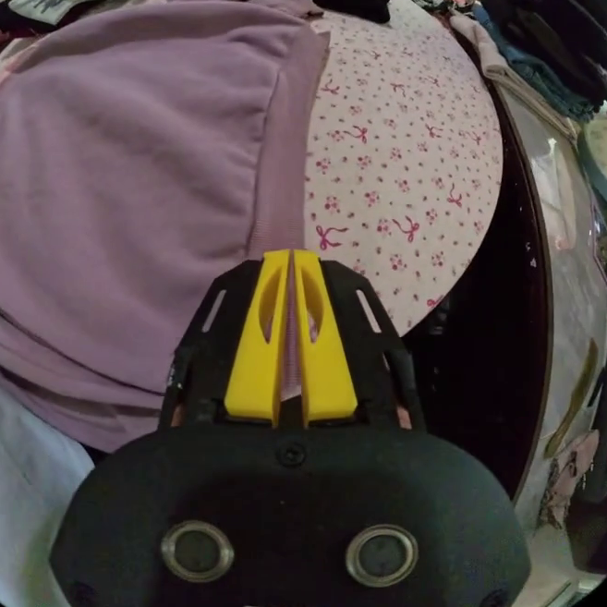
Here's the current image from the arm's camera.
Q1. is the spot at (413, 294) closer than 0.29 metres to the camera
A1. Yes.

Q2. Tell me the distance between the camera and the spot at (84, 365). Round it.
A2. 0.16 metres.

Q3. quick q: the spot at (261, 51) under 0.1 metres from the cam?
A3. No.

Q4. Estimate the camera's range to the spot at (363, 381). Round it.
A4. 0.07 metres.

